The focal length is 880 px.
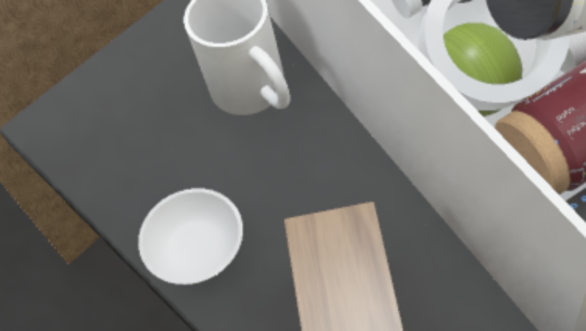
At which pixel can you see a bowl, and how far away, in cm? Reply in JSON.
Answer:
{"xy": [190, 236], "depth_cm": 70.1}

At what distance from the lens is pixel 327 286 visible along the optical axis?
0.577 m

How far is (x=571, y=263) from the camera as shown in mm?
511

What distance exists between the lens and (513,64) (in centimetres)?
67.2

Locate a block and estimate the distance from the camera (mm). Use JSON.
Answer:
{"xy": [348, 317], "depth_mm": 564}

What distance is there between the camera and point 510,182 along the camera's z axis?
0.525 metres

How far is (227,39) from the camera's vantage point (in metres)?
0.770
